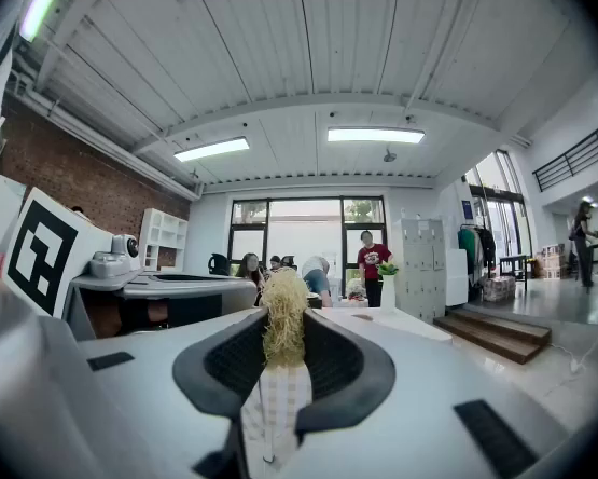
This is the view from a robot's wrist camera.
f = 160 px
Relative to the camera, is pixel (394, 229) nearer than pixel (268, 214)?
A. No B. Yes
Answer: B.
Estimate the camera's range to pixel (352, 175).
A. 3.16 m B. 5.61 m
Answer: A.
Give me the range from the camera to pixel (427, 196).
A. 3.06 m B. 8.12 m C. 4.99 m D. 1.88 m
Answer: A.
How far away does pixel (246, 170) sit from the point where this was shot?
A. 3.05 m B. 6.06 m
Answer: A.
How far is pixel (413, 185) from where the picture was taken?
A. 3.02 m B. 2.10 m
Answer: A.
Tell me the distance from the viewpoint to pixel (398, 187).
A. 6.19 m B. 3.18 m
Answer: B.
